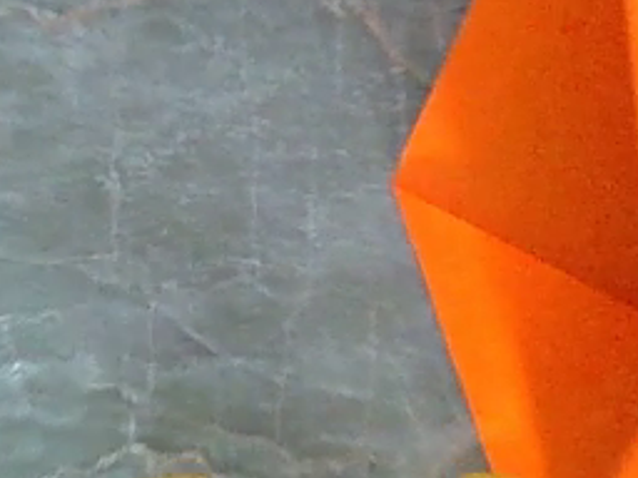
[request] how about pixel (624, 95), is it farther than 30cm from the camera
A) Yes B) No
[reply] B
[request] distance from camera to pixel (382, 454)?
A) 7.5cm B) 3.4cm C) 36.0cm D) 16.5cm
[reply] D
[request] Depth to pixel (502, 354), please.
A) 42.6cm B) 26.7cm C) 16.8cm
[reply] C
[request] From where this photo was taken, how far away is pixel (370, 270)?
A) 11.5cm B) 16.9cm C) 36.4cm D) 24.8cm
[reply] B
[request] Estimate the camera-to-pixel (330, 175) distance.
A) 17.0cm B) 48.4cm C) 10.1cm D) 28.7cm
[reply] A
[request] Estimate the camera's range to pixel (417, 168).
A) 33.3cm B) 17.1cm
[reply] B
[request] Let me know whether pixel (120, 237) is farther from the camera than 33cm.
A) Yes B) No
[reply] B
